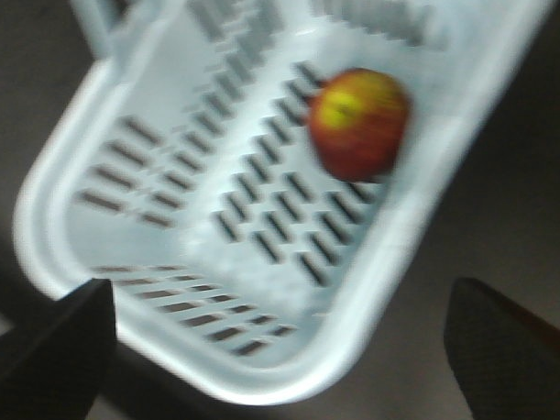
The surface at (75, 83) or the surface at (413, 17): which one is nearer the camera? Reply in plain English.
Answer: In the comparison between the surface at (75, 83) and the surface at (413, 17), the closer to the camera is the surface at (413, 17).
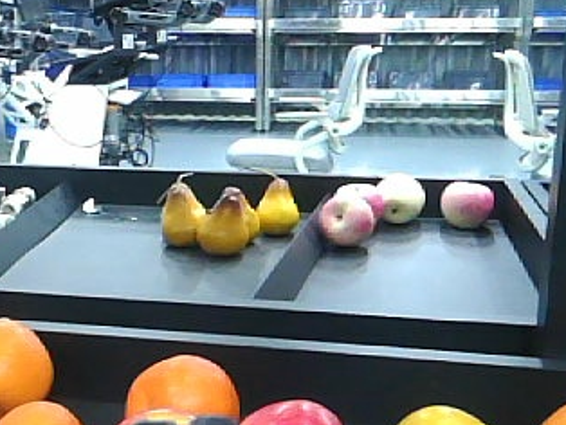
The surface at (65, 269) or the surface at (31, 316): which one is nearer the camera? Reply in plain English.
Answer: In the comparison between the surface at (65, 269) and the surface at (31, 316), the closer to the camera is the surface at (31, 316).
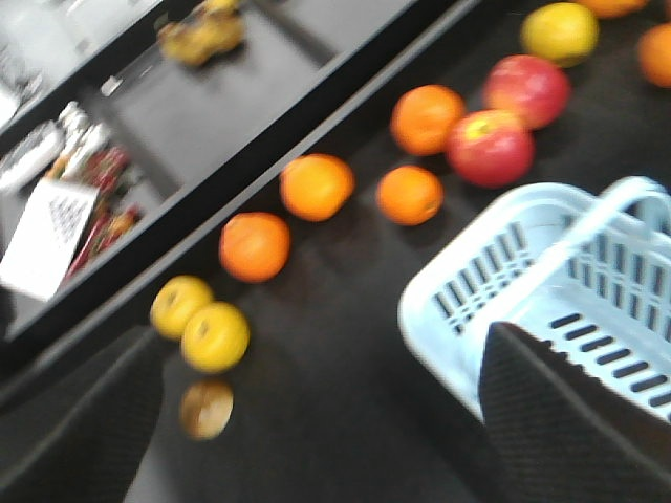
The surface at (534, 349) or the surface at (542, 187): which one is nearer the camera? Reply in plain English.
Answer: In the comparison between the surface at (534, 349) and the surface at (542, 187), the closer to the camera is the surface at (534, 349).
